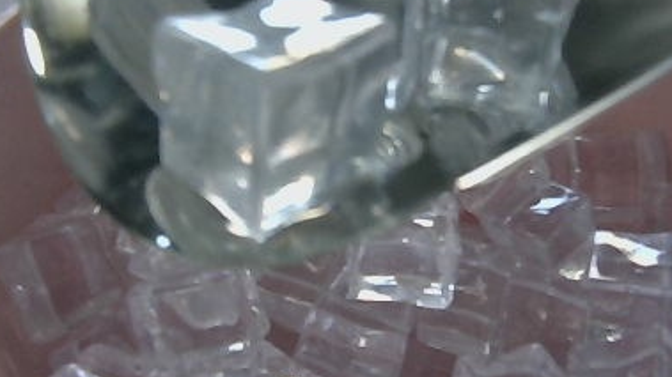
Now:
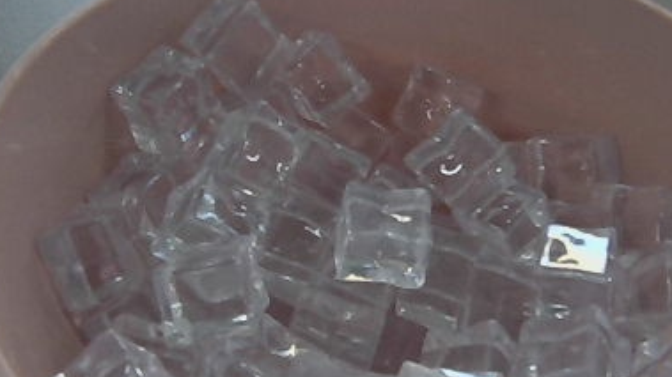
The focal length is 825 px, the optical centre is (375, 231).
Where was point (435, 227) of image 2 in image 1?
[461, 236]
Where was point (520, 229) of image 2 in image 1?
[561, 237]
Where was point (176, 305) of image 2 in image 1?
[156, 332]
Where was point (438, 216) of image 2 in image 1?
[465, 225]
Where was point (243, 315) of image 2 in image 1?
[239, 344]
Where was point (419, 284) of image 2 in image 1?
[445, 303]
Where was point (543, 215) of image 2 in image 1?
[586, 221]
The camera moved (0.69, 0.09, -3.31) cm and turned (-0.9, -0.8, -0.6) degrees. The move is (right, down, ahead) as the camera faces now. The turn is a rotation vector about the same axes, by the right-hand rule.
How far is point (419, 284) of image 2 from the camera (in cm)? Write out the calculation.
In image 1: (445, 303)
Lens distortion: small
With the camera's turn undone = (445, 303) rotated by (0.9, 0.8, 0.6) degrees = (456, 291)
Parallax in x = 456 − 419 = 37 px
Pixels from centre = 456 − 375 = 81 px
Depth = (focal length × move right − pixels from centre × move ahead) ÷ parallax = (825 × 0.69 − 81 × (-3.31)) ÷ 37 = (569.25 − (-268.11)) ÷ 37 = 837.36 ÷ 37 = 22.6 cm
